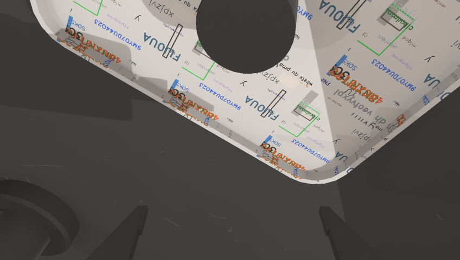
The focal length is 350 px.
**Question:** Are your fingers closer to the tray at (293, 104) or point (117, 49)?
A: the tray at (293, 104)
B: point (117, 49)
**Answer:** A: the tray at (293, 104)

**Question:** Quick check: fingertips to point (281, 13), along the approach axis, how far? No need to be exact.
**Answer:** 0.02m

**Question:** Estimate the camera's range to the cylinder at (247, 32).
A: 0.15m
B: 0.09m
**Answer:** A: 0.15m

**Question:** What left-right and up-down translation of the end effector aligns it with the cylinder at (247, 32), leaving depth alone?
A: 0.01m right, 0.07m up
B: 0.01m right, 0.07m down
**Answer:** A: 0.01m right, 0.07m up

**Question:** To center the gripper on point (85, 12), go left or right?
A: left
B: right
**Answer:** A: left

**Question:** Is point (281, 13) left or right of the robot hand?
A: right
B: left
**Answer:** A: right

